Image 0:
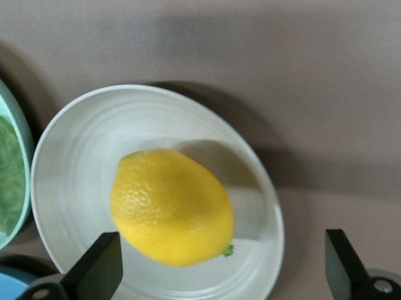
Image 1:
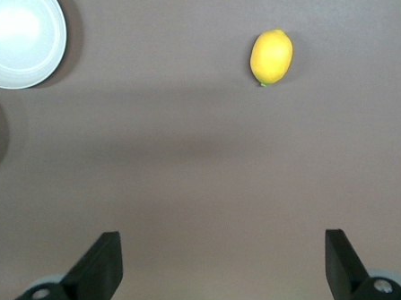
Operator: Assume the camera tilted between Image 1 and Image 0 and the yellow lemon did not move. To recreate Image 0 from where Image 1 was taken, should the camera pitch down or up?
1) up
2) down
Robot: 1) up
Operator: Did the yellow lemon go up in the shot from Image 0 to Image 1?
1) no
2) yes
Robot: 2) yes
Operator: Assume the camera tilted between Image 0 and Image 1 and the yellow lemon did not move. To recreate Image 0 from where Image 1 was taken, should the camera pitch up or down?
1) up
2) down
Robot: 1) up
